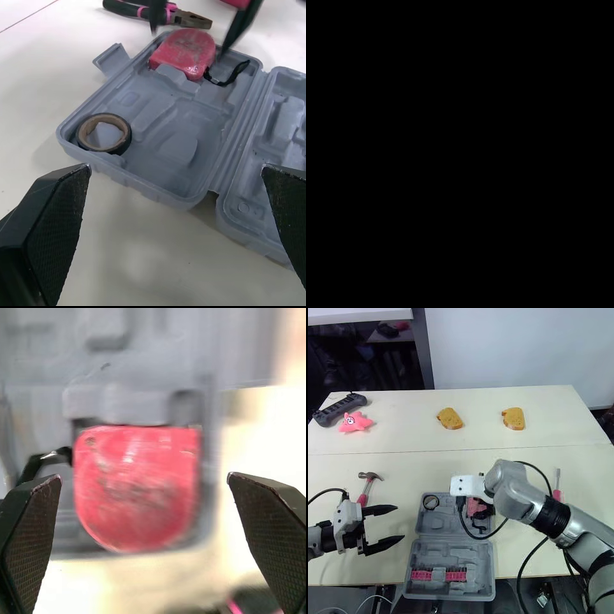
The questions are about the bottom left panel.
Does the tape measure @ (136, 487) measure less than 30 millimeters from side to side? No
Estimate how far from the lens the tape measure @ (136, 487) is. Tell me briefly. The z-distance from the camera to the tape measure @ (136, 487) is 109 millimeters.
